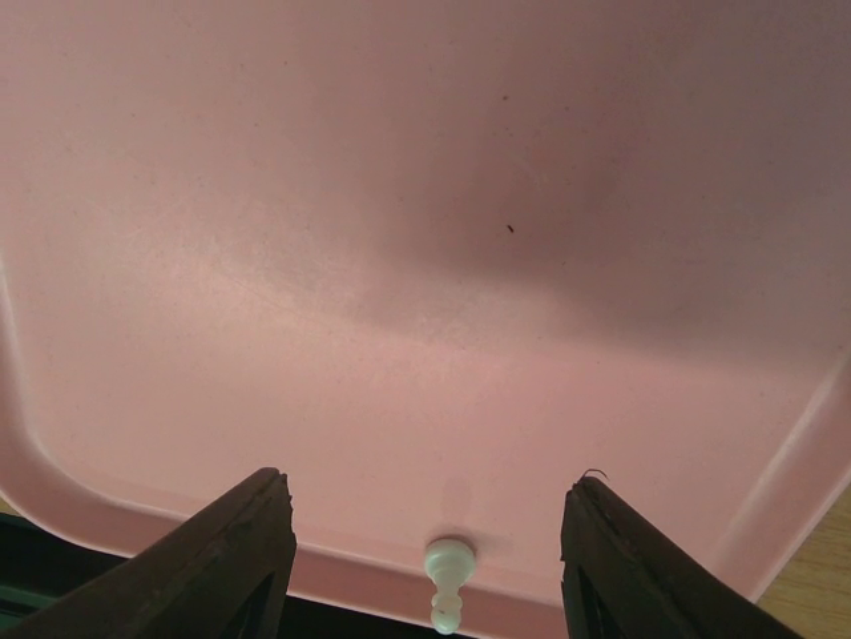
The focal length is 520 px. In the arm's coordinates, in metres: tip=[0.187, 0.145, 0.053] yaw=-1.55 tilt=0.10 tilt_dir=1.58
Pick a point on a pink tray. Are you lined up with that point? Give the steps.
Pink tray: at (432, 258)
Spot straight below the gripper: (449, 382)
Error right in the image ≈ -0.004 m
Error up in the image ≈ 0.033 m
Image right, in the arm's axes = (cos(yaw), sin(yaw)) = (cos(-1.55), sin(-1.55)) = (0.021, -1.000)
Image up, in the arm's axes = (-sin(yaw), cos(yaw)) = (1.000, 0.021)
Move = error right × image right + error up × image up = -0.004 × (0.021, -1.000) + 0.033 × (1.000, 0.021) = (0.033, 0.005) m
New position = tip + move = (0.187, 0.145) + (0.033, 0.005) = (0.220, 0.150) m
Distance to move = √(0.033² + 0.005²) = 0.033 m
Lined up (within 0.02 m)? 0.033 ≥ 0.02, so no
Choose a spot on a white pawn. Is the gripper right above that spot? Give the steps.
White pawn: at (450, 559)
Spot straight below the gripper: (449, 382)
Error right in the image ≈ 0.002 m
Error up in the image ≈ -0.059 m
Image right, in the arm's axes = (cos(yaw), sin(yaw)) = (cos(-1.55), sin(-1.55)) = (0.021, -1.000)
Image up, in the arm's axes = (-sin(yaw), cos(yaw)) = (1.000, 0.021)
Move = error right × image right + error up × image up = 0.002 × (0.021, -1.000) + (-0.059) × (1.000, 0.021) = (-0.059, -0.003) m
New position = tip + move = (0.187, 0.145) + (-0.059, -0.003) = (0.128, 0.142) m
Distance to move = √((-0.059)² + (-0.003)²) = 0.059 m
Lined up (within 0.02 m)? 0.059 ≥ 0.02, so no
